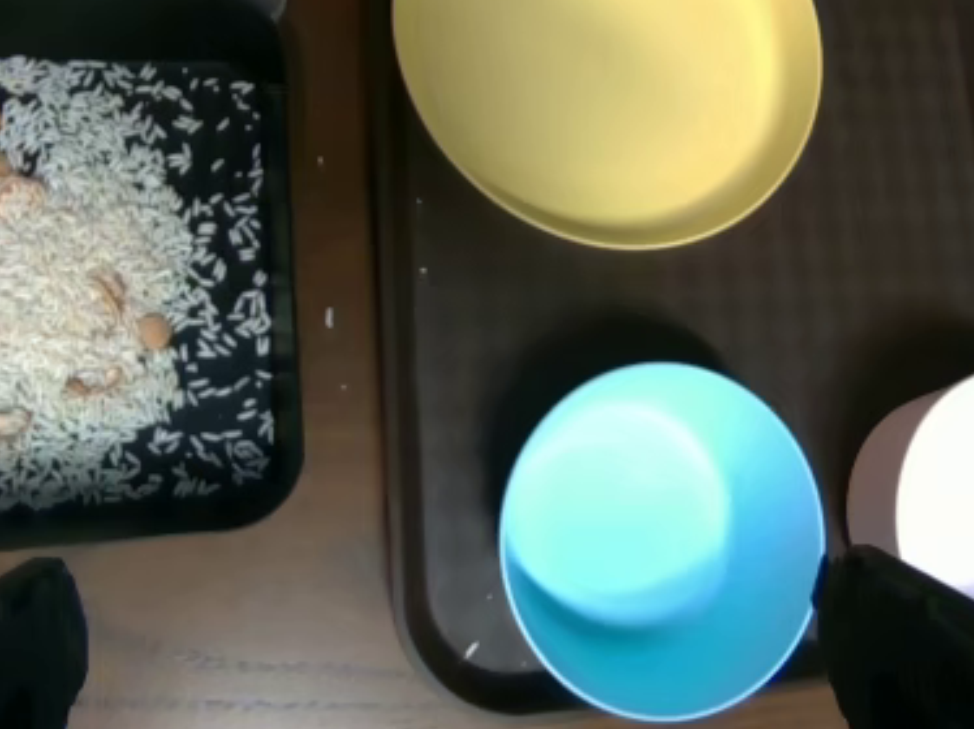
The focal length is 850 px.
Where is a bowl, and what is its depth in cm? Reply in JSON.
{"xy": [660, 506], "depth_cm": 32.7}
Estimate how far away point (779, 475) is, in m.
0.309
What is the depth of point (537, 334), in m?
0.337
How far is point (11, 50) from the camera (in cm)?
31.0
